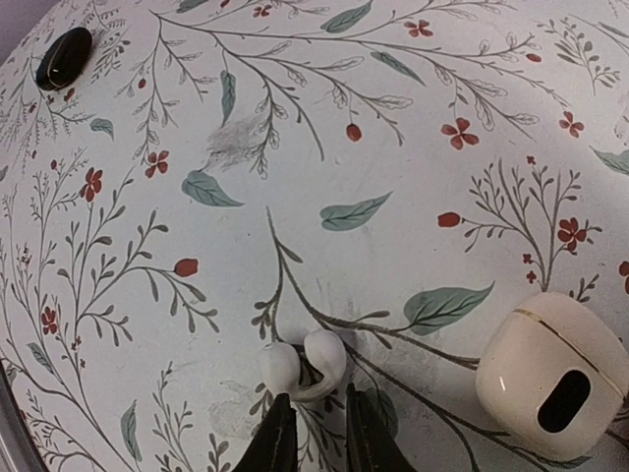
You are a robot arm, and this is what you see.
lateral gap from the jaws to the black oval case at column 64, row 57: left 18.1 cm
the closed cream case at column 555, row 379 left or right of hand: right
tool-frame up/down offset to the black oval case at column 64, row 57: up 13.0 cm
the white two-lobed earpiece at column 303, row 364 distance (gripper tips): 1.7 cm
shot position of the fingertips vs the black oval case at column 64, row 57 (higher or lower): lower
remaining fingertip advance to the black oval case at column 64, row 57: 14.6 cm
